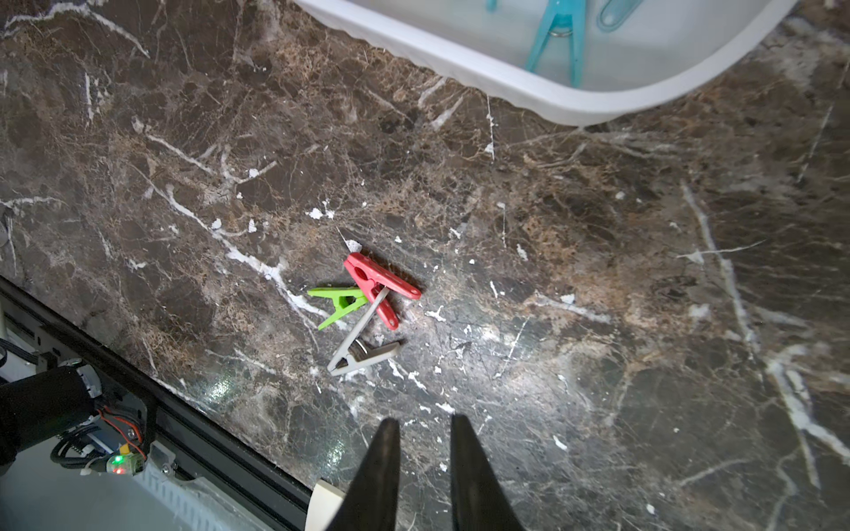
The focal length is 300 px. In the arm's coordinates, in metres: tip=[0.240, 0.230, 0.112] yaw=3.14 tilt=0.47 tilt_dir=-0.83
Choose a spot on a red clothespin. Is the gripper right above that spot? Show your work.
Red clothespin: at (370, 275)
Where the gripper would land: (477, 328)
Gap right in the picture: about -0.069 m
Gap up in the picture: about 0.030 m
Picture right, in the arm's axes = (cos(yaw), sin(yaw)) = (cos(3.14), sin(3.14)) = (-1.000, 0.002)
Picture up, in the arm's axes = (-sin(yaw), cos(yaw)) = (-0.002, -1.000)
Move = gap right * picture right + gap up * picture up = -0.069 * (-1.000, 0.002) + 0.030 * (-0.002, -1.000) = (0.069, -0.030) m
Target = tip + move = (0.240, 0.230) + (0.069, -0.030) = (0.309, 0.200) m
Length of the move = sqrt(0.069^2 + (-0.030)^2) = 0.075 m
Lined up (within 0.02 m)? 0.075 >= 0.02, so no
